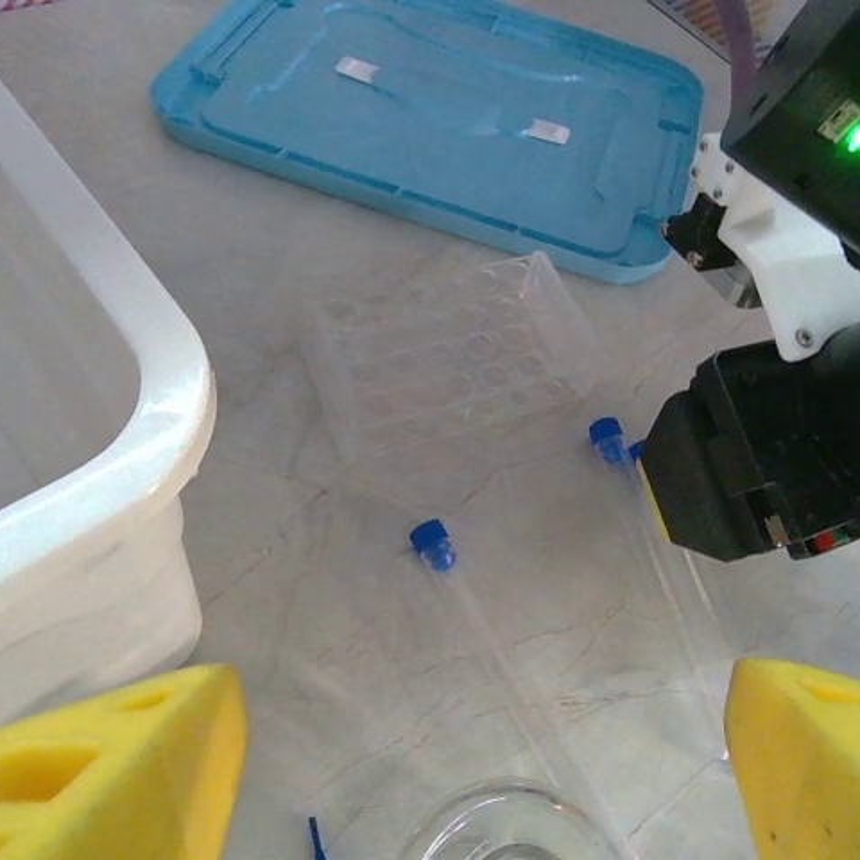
Please state the horizontal and vertical adjustment that aligns the gripper's axis with the white bin at pixel (x=17, y=533). A rough figure will do.
8 centimeters to the left / 1 centimeter up
Distance from the jaw tips to the white bin at pixel (x=17, y=533) along the approach axis? A rough figure will do.
Approx. 3 centimeters
